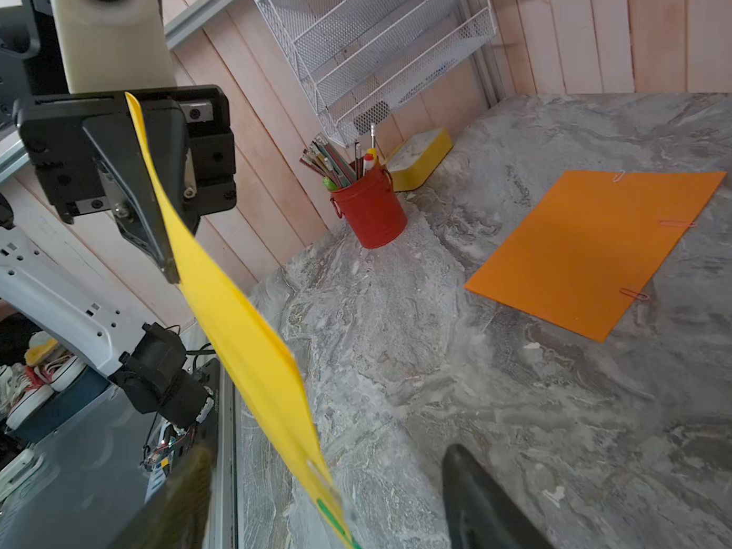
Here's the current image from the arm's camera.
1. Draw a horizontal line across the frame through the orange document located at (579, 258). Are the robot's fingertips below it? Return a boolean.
true
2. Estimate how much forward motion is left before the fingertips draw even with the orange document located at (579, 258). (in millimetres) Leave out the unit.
269
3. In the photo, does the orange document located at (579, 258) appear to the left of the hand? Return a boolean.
false
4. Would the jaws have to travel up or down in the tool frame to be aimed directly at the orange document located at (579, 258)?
down
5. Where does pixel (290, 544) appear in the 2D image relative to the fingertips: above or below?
below
